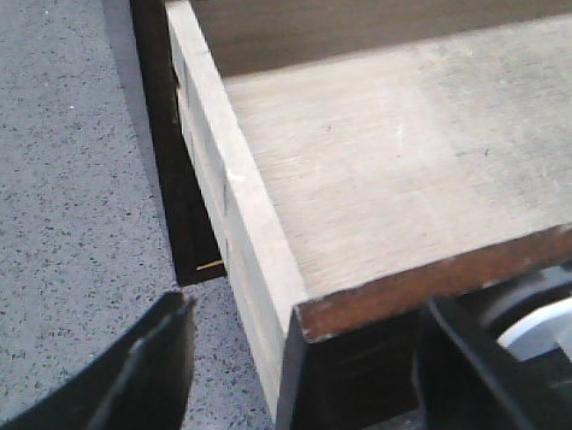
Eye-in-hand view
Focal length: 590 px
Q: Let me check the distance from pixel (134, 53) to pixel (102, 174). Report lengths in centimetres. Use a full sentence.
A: Pixel (134, 53) and pixel (102, 174) are 17.6 centimetres apart.
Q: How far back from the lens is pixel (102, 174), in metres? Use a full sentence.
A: From the viewpoint of this photo, pixel (102, 174) is 0.399 metres away.
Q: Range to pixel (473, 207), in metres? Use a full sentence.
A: Pixel (473, 207) lies at roughly 0.239 metres from the camera.
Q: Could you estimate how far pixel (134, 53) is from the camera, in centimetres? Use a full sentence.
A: The camera sees pixel (134, 53) at a depth of 23.7 centimetres.
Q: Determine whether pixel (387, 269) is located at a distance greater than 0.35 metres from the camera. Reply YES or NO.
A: NO.
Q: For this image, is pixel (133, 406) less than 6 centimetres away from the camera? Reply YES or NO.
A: NO.
